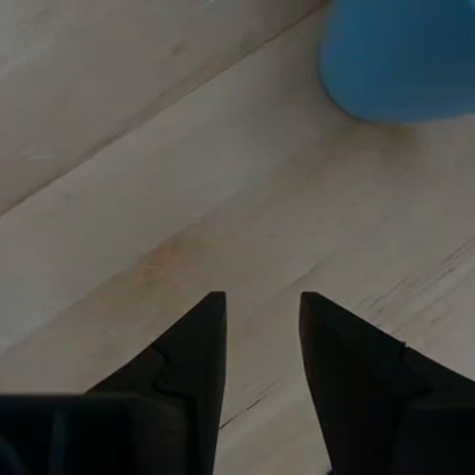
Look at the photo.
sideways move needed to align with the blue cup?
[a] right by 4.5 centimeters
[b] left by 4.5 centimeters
[a] right by 4.5 centimeters
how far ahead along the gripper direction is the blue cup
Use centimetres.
2.9 centimeters
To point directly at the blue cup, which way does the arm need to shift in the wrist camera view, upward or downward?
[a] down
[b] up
[b] up
